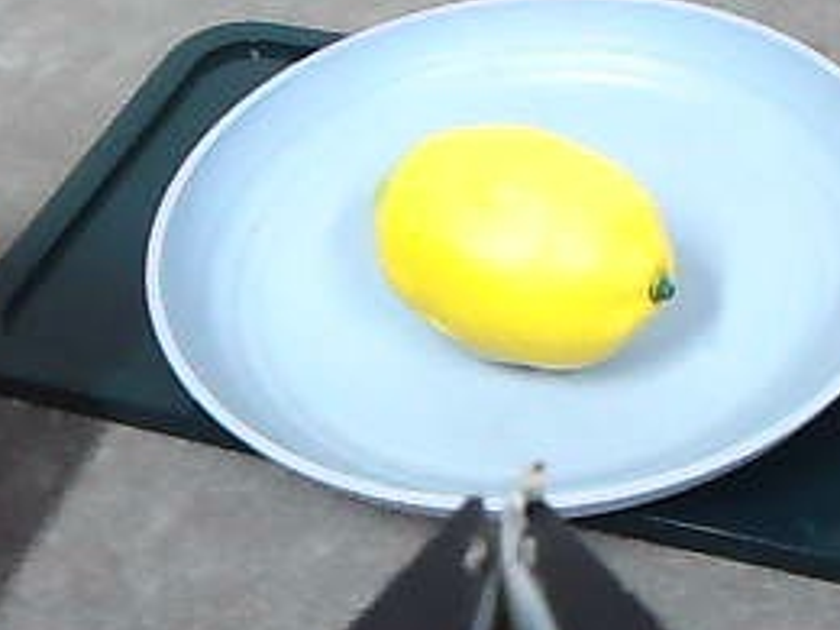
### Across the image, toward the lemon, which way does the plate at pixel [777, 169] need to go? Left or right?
Left.

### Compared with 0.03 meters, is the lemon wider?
Yes.

